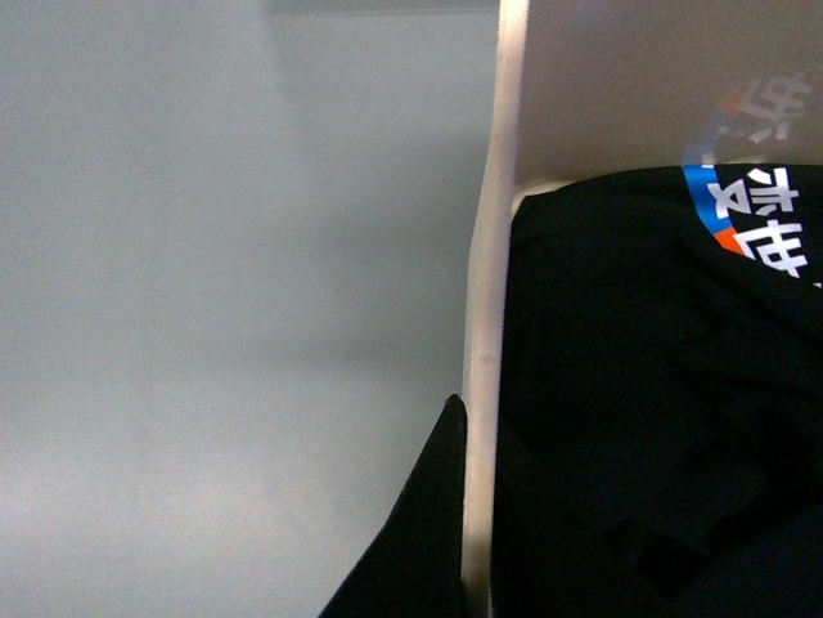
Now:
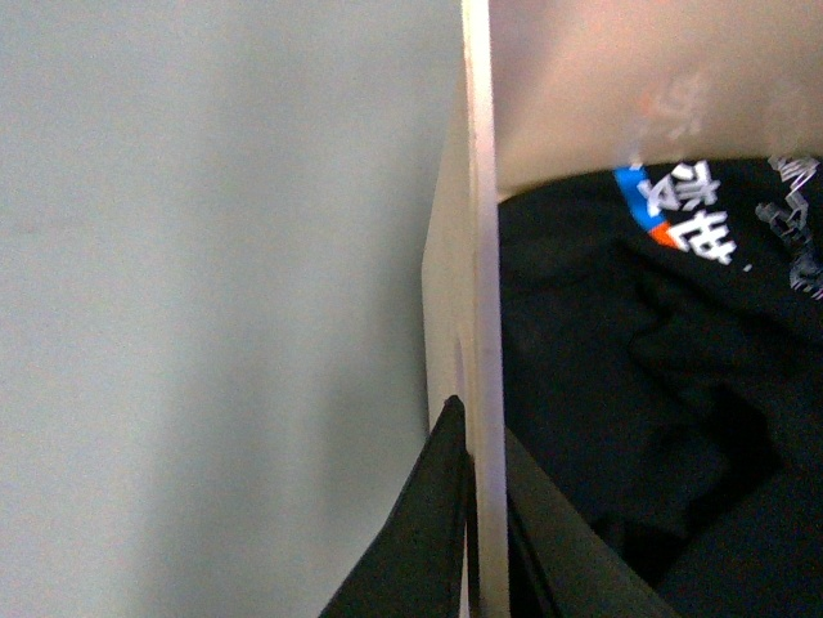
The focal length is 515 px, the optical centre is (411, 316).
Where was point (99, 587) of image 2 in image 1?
[154, 540]
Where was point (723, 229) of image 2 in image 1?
[797, 240]
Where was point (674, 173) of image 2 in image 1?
[750, 176]
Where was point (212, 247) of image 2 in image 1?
[273, 223]
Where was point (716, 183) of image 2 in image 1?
[795, 192]
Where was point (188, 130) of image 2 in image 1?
[254, 104]
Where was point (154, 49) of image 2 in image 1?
[225, 20]
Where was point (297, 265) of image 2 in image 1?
[355, 246]
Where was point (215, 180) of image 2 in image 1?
[278, 156]
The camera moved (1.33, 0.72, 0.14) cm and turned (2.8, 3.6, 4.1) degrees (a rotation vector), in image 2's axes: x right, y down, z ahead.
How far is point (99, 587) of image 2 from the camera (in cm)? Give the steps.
In image 1: (154, 540)
Lens distortion: small
With the camera's turn undone = (154, 540) rotated by (-2.8, -3.6, -4.1) degrees = (124, 599)
Disparity in x = 124 - 99 = 25 px
Pixels from centre = 124 - 411 = -287 px
Depth = (focal length · move right - pixels from centre · move ahead) / disparity = (515 · 1.33 - (-287) · 0.14) / 25 = (684.95 - (-40.18)) / 25 = 725.13 / 25 = 29.0 cm
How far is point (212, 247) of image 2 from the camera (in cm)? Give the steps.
In image 1: (273, 223)
Lens distortion: small
With the camera's turn undone = (273, 223) rotated by (-2.8, -3.6, -4.1) degrees = (233, 259)
Disparity in x = 233 - 212 = 21 px
Pixels from centre = 233 - 411 = -178 px
Depth = (focal length · move right - pixels from centre · move ahead) / disparity = (515 · 1.33 - (-178) · 0.14) / 21 = (684.95 - (-24.92)) / 21 = 709.87 / 21 = 33.8 cm
